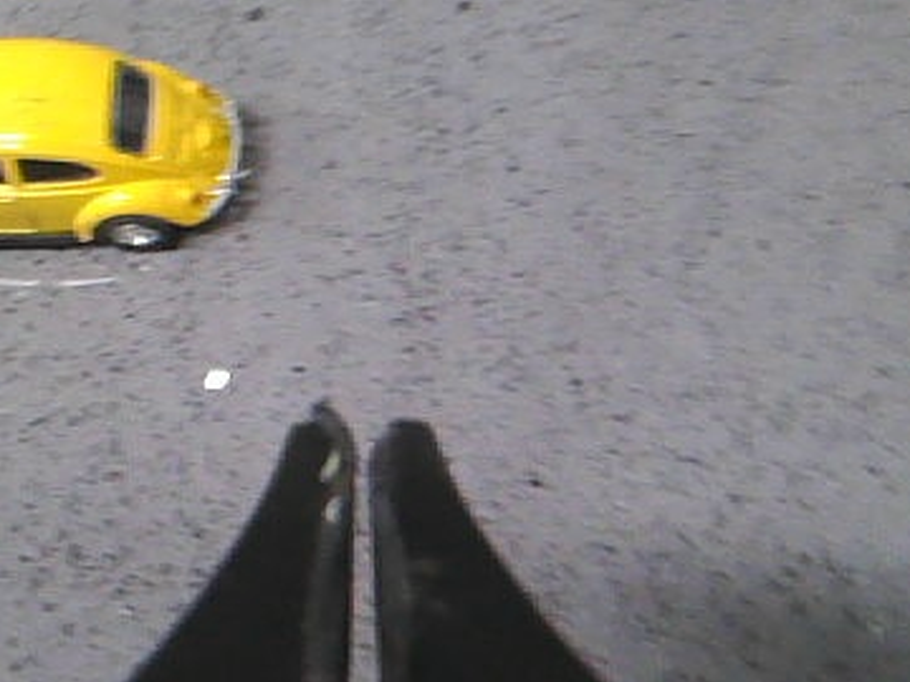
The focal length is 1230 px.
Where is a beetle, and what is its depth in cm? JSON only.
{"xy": [18, 150], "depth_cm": 29.2}
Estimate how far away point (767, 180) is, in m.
0.316
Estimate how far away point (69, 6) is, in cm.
35.9
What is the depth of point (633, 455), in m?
0.279
